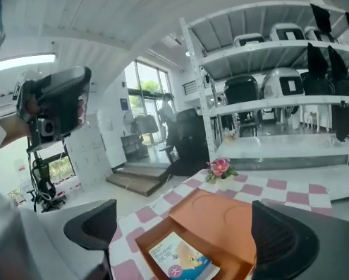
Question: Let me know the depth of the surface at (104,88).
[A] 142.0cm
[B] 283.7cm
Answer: [B]

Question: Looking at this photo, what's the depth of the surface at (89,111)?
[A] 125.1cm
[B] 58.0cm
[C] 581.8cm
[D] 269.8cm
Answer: [D]

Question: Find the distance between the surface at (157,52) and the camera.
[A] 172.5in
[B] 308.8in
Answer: [A]

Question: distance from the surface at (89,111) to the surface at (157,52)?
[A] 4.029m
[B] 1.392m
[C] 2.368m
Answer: [A]

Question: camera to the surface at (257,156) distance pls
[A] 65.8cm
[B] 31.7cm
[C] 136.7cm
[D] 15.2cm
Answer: [A]

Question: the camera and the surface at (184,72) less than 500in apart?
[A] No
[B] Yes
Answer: [B]

